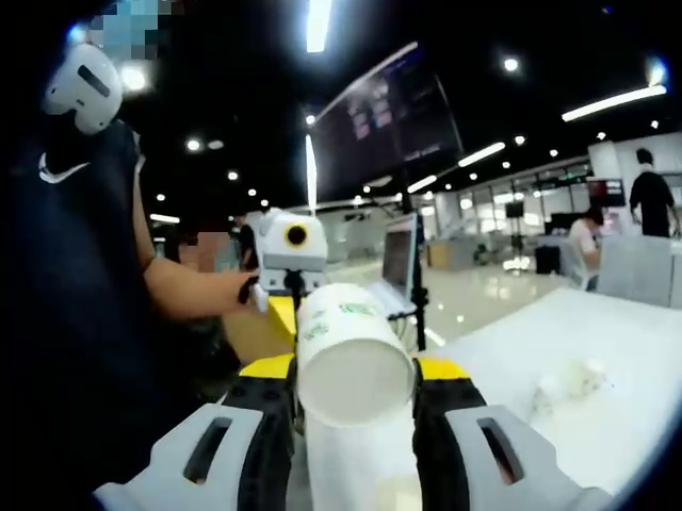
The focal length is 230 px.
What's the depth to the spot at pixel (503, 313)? 2.45 m or so.
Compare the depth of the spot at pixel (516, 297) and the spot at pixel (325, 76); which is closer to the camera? The spot at pixel (325, 76).
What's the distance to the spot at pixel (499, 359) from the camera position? The camera is 0.46 m from the spot at pixel (499, 359).
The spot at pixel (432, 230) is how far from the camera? 5.74 m, roughly.
